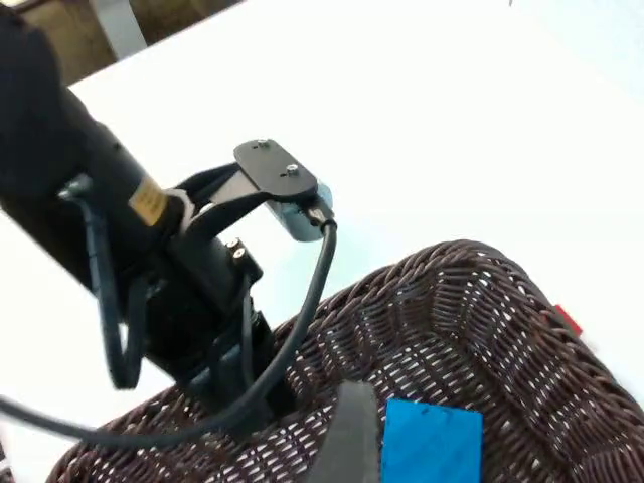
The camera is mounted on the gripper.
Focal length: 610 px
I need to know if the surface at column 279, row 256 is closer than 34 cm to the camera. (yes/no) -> no
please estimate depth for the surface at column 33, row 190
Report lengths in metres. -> approx. 0.230 m
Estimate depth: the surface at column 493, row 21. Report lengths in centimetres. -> approx. 73.2 cm
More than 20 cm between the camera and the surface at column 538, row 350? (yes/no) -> yes
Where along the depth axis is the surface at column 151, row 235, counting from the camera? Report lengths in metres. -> approx. 0.262 m
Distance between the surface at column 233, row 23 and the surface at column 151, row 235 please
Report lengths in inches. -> approx. 22.7 in
